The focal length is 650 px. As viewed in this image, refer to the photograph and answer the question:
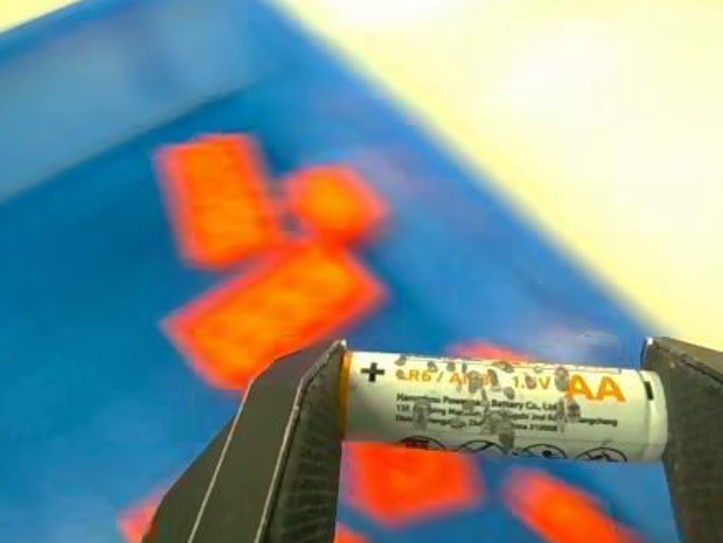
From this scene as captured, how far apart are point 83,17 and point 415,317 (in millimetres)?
181

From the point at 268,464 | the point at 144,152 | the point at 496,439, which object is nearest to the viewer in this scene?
the point at 268,464

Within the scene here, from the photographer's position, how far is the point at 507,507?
7.18 inches

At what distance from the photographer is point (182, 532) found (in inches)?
2.41

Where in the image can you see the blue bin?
(27, 129)

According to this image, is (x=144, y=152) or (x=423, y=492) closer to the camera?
(x=423, y=492)

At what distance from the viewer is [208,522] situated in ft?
0.200

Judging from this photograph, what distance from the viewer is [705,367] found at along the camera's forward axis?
79 millimetres

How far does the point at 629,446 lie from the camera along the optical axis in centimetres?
8.9

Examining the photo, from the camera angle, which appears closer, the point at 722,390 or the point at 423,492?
the point at 722,390

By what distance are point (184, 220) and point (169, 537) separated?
0.683 ft

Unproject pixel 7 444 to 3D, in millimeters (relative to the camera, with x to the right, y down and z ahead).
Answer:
(-116, 57, 215)

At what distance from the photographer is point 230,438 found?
0.071m

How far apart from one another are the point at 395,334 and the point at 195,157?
0.120 metres

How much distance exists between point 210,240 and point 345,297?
60mm

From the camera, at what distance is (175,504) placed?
0.064 m

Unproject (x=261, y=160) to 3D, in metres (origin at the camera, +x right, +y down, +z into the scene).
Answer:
(-0.040, -0.044, 0.268)

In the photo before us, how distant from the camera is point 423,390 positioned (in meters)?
0.091
